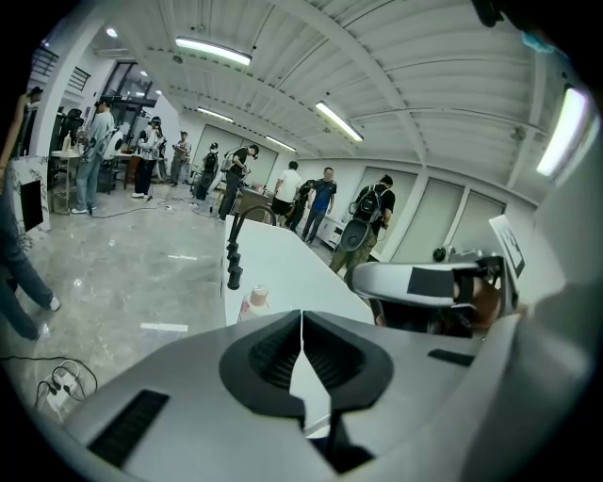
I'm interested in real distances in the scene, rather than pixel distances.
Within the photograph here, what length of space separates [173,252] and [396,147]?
14.627ft

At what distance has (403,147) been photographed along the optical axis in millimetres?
2412

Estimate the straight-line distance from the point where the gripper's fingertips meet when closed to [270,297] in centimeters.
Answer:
51.5

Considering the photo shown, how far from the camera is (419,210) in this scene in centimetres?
251.1

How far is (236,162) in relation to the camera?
2.303 m

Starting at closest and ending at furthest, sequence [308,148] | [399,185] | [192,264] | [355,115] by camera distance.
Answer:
[192,264] < [355,115] < [399,185] < [308,148]

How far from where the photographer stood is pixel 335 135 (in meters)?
3.062

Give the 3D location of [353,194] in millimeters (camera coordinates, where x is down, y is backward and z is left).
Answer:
(-1325, -3818, -1502)

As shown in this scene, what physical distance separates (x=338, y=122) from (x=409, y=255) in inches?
118.44

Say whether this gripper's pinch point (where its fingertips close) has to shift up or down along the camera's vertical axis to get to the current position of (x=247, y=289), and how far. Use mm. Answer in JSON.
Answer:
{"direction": "down", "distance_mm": 150}

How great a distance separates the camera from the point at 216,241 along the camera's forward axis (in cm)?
189.0

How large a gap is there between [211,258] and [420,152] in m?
3.937

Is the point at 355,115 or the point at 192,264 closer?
the point at 192,264

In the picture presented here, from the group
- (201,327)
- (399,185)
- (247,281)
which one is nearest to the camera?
(247,281)

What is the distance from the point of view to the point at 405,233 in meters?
2.695

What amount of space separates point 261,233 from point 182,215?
2090 mm

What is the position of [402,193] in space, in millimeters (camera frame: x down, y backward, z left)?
(-1102, -2814, -2365)

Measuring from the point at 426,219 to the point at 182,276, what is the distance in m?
4.005

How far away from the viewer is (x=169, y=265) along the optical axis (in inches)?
42.64

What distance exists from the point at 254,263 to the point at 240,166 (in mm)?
2381

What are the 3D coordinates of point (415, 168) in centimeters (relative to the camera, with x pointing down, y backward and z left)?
(-165.7, -255.6, -262.3)

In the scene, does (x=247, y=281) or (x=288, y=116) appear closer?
(x=247, y=281)

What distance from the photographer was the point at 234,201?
8.580 ft

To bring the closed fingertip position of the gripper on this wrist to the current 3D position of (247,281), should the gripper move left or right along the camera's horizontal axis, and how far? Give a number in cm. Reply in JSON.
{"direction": "left", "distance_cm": 24.8}

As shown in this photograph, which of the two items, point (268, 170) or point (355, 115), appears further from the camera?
point (268, 170)

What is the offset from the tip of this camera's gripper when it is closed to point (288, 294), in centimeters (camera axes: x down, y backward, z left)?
(19.6, -52.4, 6.5)

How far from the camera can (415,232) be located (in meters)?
2.545
